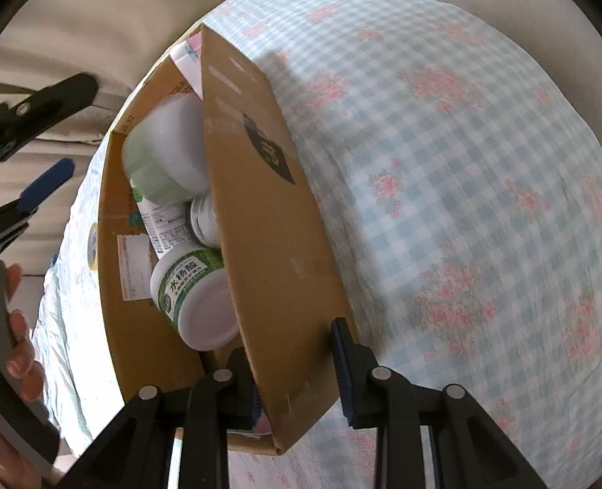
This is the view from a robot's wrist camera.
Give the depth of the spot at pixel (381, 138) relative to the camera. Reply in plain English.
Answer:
20.6 centimetres or so.
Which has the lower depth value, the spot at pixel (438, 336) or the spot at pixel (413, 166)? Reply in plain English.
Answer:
The spot at pixel (438, 336) is closer.
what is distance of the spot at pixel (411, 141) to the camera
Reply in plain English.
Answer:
Roughly 19.3 centimetres.
